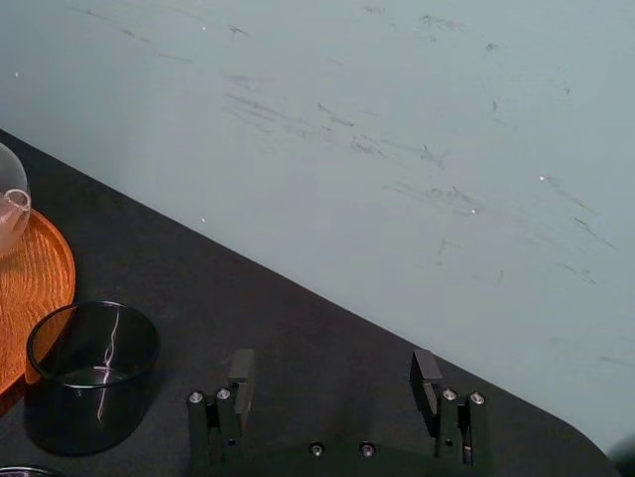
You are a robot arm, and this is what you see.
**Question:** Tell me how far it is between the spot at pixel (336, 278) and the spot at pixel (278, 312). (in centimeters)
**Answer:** Roughly 8.2 centimeters.

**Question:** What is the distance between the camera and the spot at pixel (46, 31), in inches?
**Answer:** I'd say 17.4 inches.

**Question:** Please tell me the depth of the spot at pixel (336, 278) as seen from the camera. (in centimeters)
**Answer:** About 43.8 centimeters from the camera.

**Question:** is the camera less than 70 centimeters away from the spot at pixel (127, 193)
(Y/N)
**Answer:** Y.

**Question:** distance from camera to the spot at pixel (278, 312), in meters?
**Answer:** Depth: 0.391 meters.

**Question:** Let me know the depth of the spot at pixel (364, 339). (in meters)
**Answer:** Its depth is about 0.405 meters.

